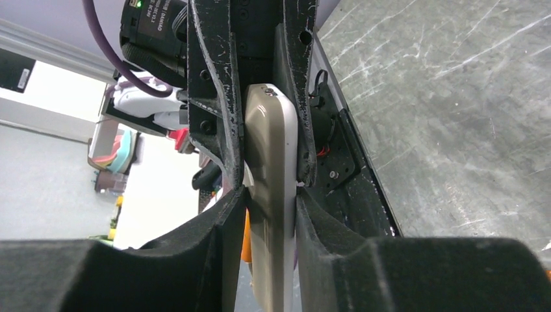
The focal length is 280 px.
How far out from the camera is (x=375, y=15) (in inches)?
17.44

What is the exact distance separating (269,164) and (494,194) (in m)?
0.230

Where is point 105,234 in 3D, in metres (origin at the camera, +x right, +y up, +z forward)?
(-1.563, -0.711, 2.496)

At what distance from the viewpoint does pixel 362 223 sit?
1.167ft

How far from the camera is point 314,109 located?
0.431m

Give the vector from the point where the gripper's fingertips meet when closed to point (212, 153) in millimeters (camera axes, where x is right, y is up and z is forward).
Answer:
(-30, 20, 0)

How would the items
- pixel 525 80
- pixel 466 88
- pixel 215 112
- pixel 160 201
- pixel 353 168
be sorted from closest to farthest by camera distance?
pixel 215 112 < pixel 525 80 < pixel 466 88 < pixel 353 168 < pixel 160 201

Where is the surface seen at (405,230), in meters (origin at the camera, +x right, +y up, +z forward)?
(0.136, -0.082, 0.306)

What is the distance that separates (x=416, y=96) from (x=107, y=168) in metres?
3.034

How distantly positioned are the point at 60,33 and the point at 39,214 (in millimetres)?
2454

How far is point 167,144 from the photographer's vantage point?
2.966m

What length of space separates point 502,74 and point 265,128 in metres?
0.270

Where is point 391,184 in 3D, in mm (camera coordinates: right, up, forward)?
(133, -35, 337)

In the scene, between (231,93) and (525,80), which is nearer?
(231,93)

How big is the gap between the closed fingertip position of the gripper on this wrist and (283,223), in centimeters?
2.3

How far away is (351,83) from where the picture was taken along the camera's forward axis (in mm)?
449

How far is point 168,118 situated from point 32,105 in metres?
3.040

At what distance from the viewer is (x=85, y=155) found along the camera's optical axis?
280.4 cm

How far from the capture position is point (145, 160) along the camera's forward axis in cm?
281.4

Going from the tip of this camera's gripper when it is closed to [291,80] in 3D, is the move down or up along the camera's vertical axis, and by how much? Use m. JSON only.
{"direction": "up", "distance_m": 0.054}

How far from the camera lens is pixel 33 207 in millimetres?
2334

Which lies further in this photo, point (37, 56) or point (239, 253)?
point (37, 56)

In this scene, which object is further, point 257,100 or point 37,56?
point 37,56

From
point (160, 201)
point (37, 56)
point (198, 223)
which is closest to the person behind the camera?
point (198, 223)

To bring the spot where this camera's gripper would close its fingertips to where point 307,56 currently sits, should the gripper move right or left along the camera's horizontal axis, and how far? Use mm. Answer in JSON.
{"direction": "right", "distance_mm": 19}

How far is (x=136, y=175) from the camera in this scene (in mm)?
2701

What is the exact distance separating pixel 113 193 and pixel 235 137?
9.935ft
